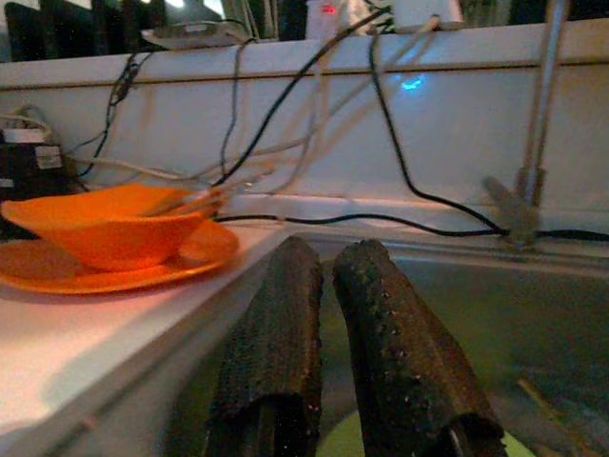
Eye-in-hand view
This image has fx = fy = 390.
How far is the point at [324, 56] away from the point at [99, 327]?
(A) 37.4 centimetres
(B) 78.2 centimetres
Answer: A
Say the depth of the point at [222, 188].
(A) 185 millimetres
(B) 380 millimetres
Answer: B
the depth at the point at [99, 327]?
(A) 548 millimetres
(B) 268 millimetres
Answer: B
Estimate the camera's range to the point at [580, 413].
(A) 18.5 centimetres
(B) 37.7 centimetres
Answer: B
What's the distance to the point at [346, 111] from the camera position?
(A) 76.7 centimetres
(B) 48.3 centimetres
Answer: B
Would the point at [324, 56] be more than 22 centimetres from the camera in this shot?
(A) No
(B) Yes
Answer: B
